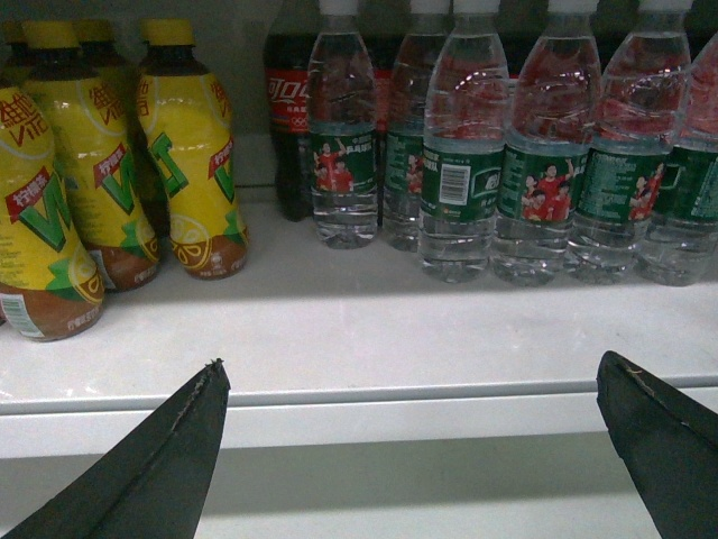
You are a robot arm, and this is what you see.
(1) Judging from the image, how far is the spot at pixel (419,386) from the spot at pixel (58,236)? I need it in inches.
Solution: 10.0
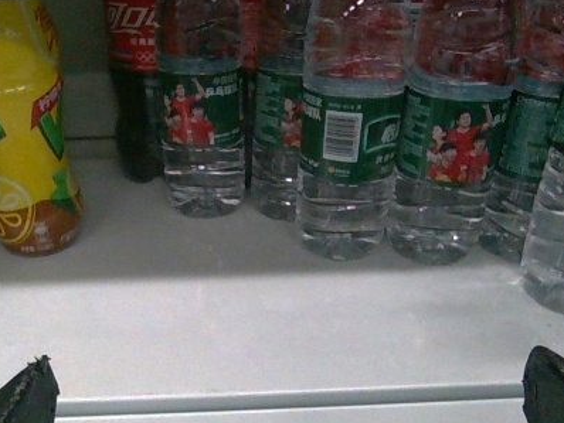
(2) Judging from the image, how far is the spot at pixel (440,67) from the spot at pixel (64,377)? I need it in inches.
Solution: 10.6
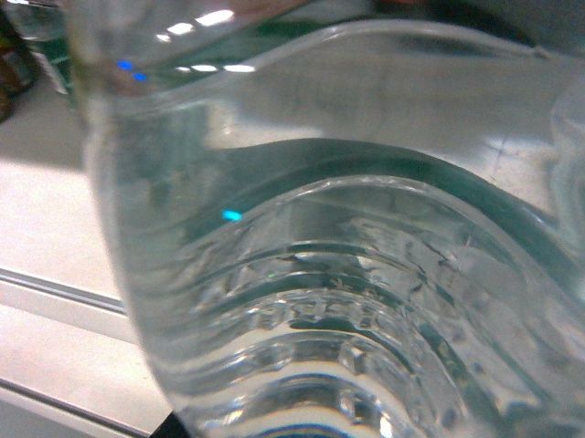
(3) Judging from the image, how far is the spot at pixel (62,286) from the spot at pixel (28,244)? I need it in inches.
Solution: 2.4
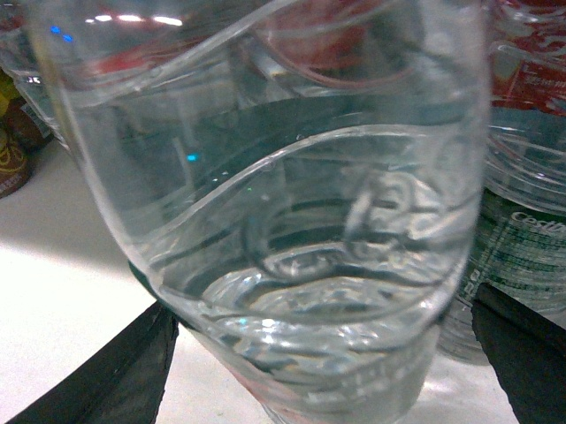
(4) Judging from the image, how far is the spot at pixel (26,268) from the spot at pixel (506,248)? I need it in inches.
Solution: 11.4
